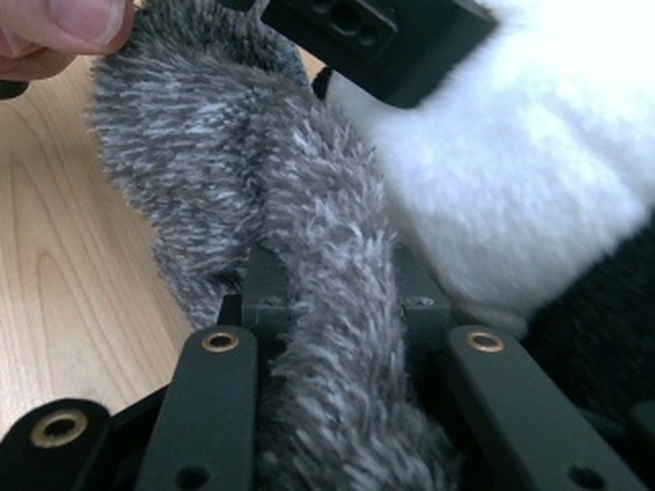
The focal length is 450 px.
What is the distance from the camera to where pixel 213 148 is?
0.314 ft

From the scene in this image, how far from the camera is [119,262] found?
0.16 m

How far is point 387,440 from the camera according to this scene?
0.207 feet

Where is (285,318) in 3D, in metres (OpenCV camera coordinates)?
(-0.007, 0.013, 0.076)

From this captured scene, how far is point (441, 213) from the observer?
0.371 ft

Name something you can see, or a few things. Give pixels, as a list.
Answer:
- panda (520, 154)

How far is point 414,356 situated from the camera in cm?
7.8

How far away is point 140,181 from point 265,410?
0.07 meters

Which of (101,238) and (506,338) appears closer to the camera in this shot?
(506,338)

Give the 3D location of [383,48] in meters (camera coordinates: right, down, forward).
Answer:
(0.010, -0.037, 0.085)

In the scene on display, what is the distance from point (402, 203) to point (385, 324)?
43 mm

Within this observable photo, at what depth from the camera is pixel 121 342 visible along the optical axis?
149mm

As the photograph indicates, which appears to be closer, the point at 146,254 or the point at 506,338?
the point at 506,338

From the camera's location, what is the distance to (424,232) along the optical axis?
11.2cm

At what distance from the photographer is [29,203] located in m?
0.17

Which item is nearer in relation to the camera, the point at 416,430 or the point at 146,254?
the point at 416,430

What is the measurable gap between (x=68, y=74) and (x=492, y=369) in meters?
0.23

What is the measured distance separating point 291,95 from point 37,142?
0.493 feet
